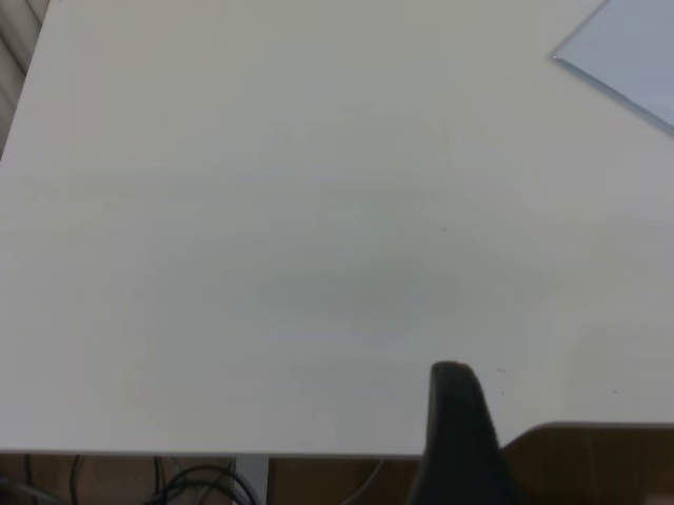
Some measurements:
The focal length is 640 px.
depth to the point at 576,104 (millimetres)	569
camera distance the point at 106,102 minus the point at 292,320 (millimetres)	90
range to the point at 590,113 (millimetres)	565
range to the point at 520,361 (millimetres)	474
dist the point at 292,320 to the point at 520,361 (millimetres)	172
